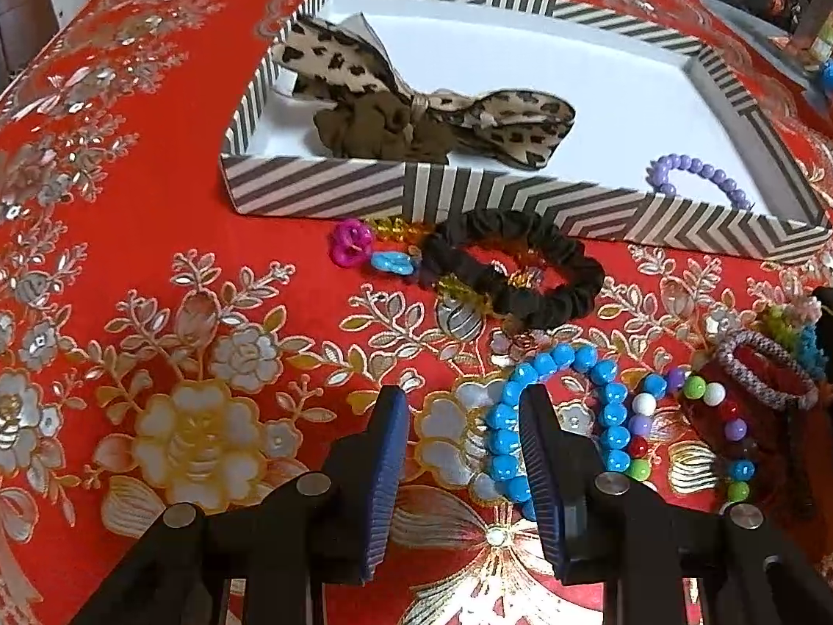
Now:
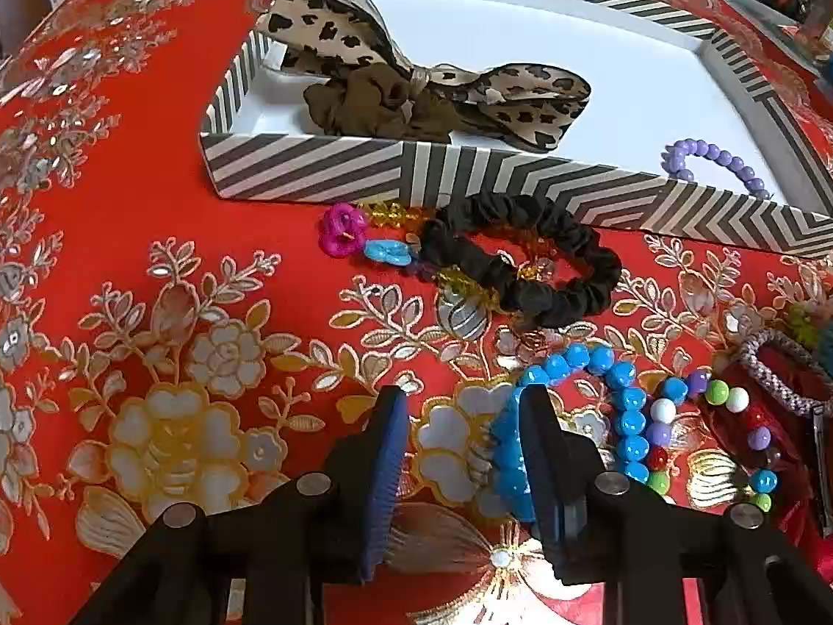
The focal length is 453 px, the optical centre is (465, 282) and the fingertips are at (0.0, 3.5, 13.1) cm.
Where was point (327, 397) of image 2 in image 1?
[339, 391]
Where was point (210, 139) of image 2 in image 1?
[230, 160]
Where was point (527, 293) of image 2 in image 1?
[516, 297]
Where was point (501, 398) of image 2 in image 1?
[495, 393]
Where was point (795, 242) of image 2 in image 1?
[774, 249]
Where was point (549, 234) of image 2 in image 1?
[537, 246]
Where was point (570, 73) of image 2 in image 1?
[556, 98]
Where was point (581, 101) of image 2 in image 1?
[567, 124]
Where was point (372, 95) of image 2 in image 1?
[376, 120]
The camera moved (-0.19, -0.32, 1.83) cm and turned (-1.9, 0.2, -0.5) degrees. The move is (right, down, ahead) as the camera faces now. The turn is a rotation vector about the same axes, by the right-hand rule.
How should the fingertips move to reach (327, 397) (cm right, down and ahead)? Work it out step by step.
In image 1: (339, 391)
Lens distortion: small
With the camera's turn undone = (339, 391) rotated by (1.9, -0.2, 0.5) degrees = (337, 374)
Disparity in y = 374 - 397 = -23 px
Pixels from centre = 374 - 282 = 92 px
Depth = (focal length * move down - pixels from centre * move ahead) / disparity = (453 * (-0.32) - 92 * 1.83) / (-23) = (-144.96 - 168.36) / (-23) = -313.32 / (-23) = 13.6 cm
Right of the camera ~ -4.4 cm
Down from the camera ~ 3.7 cm
From the fingertips = (right, down, depth) - fingertips = (-4.4, 3.7, 13.6) - (0.0, 3.5, 13.1) = (-4.4, 0.2, 0.5) cm
If I closed now, would that point be between the fingertips? maybe
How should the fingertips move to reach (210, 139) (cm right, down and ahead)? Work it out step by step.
In image 1: (230, 160)
Lens distortion: too large to triangulate
Estimated depth ~ 13.9 cm
Right of the camera ~ -9.2 cm
Down from the camera ~ -5.2 cm
From the fingertips = (right, down, depth) - fingertips = (-9.2, -5.2, 13.9) - (0.0, 3.5, 13.1) = (-9.2, -8.7, 0.8) cm
If I closed now, would that point be between the fingertips? no
